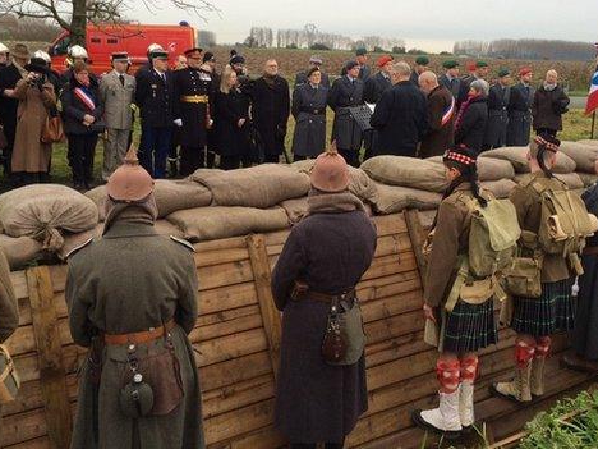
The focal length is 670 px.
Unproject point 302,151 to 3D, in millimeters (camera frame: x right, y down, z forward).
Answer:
(47, -1075, 9898)

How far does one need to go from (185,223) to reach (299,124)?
5.75 metres

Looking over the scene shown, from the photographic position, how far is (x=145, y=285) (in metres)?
2.96

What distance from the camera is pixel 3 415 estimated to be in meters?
3.47

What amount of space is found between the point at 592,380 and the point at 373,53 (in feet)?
176

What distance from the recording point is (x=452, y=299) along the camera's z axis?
166 inches

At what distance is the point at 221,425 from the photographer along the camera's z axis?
4071 mm

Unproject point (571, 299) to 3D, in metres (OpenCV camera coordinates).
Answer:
(2.03, 0.56, 4.98)

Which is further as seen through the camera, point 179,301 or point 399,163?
point 399,163

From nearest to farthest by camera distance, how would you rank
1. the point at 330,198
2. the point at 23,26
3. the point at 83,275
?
the point at 83,275 < the point at 330,198 < the point at 23,26

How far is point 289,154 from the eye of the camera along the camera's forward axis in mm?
11547

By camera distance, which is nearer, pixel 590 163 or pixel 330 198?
pixel 330 198

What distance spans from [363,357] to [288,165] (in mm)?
2048

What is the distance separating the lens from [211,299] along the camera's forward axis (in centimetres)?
425

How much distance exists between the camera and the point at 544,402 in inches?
205

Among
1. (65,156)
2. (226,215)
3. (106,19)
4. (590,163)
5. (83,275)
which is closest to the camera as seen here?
(83,275)

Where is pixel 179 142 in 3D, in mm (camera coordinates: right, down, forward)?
(-1539, -1053, 8644)

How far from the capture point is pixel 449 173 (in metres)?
4.19

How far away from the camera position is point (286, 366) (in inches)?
154

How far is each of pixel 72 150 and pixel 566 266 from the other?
5.81 meters

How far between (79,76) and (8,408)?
524 centimetres

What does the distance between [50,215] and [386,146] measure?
5.29 meters

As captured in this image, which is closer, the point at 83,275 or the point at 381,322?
the point at 83,275
